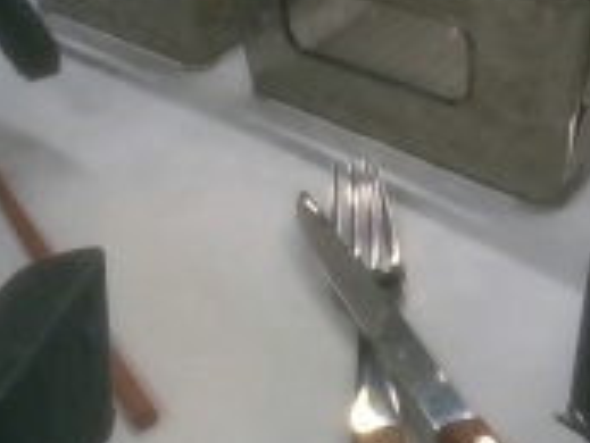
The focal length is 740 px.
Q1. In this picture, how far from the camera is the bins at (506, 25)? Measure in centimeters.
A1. roughly 22.0 cm

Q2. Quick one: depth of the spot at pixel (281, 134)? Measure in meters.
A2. roughly 0.309 m

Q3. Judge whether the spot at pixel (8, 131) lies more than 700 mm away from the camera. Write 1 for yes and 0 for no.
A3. 0

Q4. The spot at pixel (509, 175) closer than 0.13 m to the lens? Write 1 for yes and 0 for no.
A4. 0

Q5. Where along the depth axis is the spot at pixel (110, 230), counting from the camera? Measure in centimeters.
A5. roughly 27.6 cm

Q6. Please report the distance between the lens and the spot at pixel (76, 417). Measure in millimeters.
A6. roughly 83 mm

